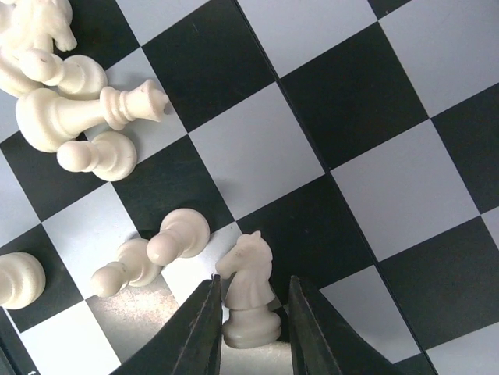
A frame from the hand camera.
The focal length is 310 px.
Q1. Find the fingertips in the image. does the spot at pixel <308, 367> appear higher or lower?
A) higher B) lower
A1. B) lower

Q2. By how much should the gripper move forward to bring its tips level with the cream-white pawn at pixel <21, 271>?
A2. 0.6 centimeters

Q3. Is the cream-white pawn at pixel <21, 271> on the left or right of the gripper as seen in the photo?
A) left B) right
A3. A) left

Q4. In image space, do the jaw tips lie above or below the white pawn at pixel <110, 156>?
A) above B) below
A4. B) below

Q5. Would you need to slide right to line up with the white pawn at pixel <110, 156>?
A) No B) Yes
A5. A) No

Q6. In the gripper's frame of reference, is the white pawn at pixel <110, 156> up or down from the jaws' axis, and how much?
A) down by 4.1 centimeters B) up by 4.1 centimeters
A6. B) up by 4.1 centimeters

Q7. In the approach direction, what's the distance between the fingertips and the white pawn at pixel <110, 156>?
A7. 1.3 centimeters

